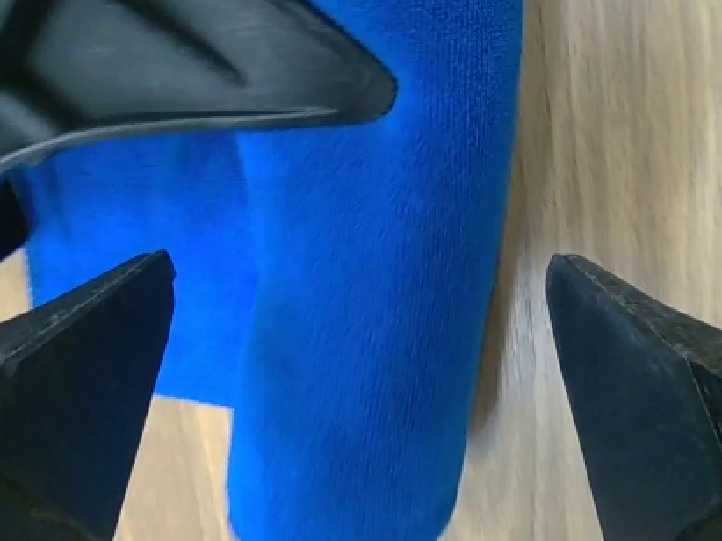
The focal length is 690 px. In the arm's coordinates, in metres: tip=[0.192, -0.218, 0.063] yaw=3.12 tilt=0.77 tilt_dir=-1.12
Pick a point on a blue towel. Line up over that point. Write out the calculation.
Blue towel: at (332, 250)
Where the gripper would land: (364, 262)
Offset right in the image: about -0.007 m
Offset up in the image: about 0.002 m
Image right, in the arm's axes = (cos(yaw), sin(yaw)) = (cos(3.12), sin(3.12)) = (-1.000, 0.022)
Image up, in the arm's axes = (-sin(yaw), cos(yaw)) = (-0.022, -1.000)
Move = offset right * image right + offset up * image up = -0.007 * (-1.000, 0.022) + 0.002 * (-0.022, -1.000) = (0.007, -0.002) m
Target = tip + move = (0.192, -0.218) + (0.007, -0.002) = (0.199, -0.220) m
Distance to move = sqrt(0.007^2 + (-0.002)^2) = 0.007 m
Lined up already (within 0.02 m)? 0.007 < 0.02, so yes
